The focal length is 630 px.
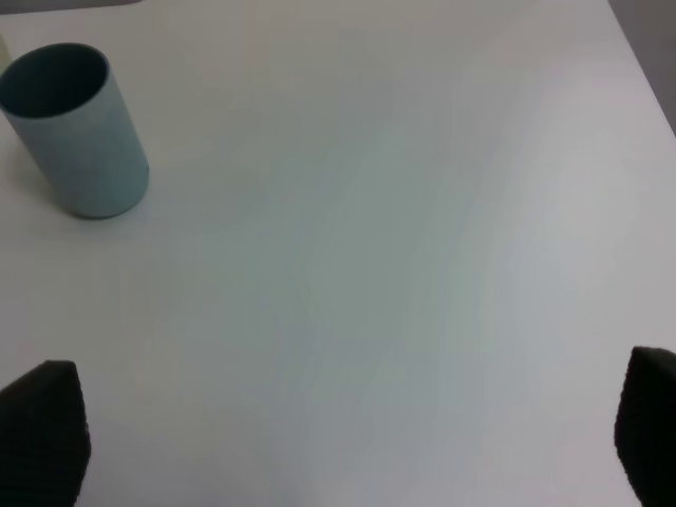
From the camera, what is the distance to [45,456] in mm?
103

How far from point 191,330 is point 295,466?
106mm

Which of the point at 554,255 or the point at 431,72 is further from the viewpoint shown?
the point at 431,72

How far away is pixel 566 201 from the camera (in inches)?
17.12

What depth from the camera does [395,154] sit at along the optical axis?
0.467 metres

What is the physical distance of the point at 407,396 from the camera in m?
0.356

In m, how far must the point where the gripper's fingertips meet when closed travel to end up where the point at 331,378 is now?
0.247

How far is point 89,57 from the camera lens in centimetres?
40.4

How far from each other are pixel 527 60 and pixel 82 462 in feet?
1.627

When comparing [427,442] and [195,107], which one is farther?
[195,107]

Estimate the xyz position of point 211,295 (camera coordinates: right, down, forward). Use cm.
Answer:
(-7.8, 2.4, 40.1)

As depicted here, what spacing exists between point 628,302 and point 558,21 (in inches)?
11.21

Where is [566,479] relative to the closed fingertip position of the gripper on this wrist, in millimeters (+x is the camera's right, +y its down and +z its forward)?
(113, 82, 207)

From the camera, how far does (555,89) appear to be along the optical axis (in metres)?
0.502

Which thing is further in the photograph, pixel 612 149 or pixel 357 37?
pixel 357 37

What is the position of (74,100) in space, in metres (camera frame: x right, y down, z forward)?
(-0.174, -0.104, 0.429)

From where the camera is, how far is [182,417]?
1.161ft

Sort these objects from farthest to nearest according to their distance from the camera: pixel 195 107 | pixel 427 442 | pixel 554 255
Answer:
pixel 195 107, pixel 554 255, pixel 427 442

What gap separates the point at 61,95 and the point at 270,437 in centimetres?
26.4

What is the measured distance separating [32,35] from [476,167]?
0.412 m

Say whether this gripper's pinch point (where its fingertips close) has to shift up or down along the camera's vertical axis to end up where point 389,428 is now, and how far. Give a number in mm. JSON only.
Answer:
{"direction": "down", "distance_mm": 62}

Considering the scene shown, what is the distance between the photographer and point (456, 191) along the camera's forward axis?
1.456 feet

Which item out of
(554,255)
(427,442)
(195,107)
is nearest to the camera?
(427,442)

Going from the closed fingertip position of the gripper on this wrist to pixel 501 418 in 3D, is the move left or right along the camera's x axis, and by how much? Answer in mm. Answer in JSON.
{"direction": "right", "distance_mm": 85}

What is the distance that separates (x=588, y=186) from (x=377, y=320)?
0.181 meters

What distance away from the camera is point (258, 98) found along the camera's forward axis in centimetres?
51.0

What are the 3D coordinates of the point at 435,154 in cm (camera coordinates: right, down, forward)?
(7.3, -7.5, 46.6)
